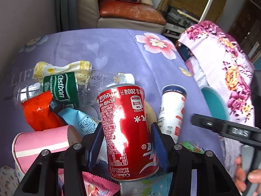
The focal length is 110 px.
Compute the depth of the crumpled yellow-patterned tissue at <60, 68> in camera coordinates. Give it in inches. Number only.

7.9

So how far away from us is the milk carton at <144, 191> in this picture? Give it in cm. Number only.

12.2

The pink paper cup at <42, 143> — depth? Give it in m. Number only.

0.089

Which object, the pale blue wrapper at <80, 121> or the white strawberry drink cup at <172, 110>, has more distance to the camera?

white strawberry drink cup

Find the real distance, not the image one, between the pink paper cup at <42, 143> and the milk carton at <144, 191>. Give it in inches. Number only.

5.9

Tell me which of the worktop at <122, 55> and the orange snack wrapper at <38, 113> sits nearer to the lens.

orange snack wrapper

